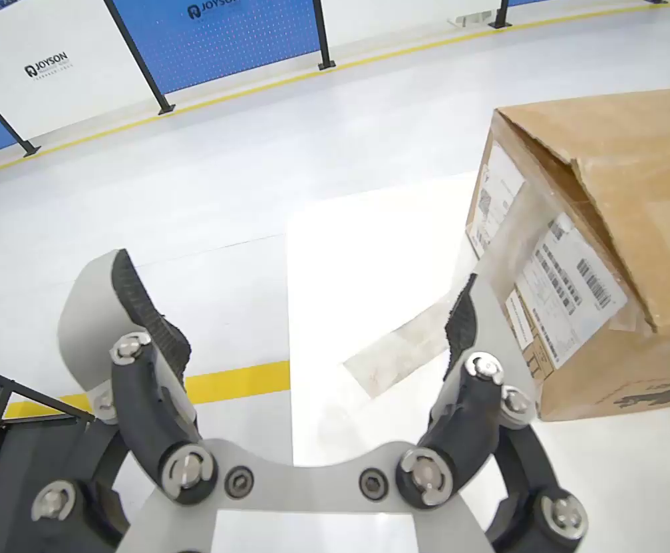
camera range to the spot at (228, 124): 212 cm
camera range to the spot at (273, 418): 94 cm
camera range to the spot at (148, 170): 189 cm
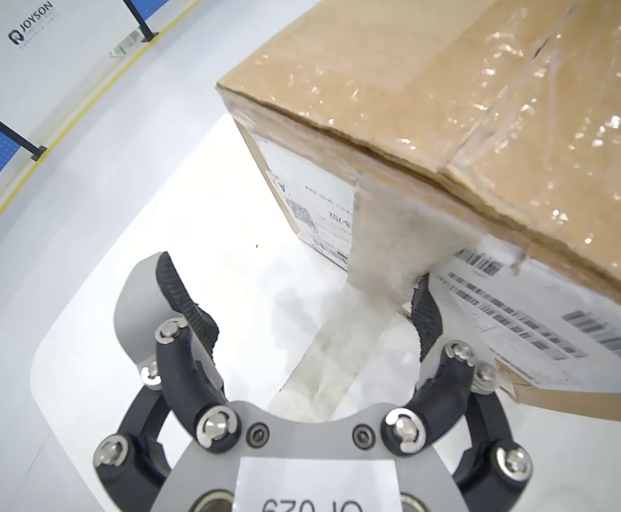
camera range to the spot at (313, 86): 11 cm
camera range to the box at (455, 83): 9 cm
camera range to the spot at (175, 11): 217 cm
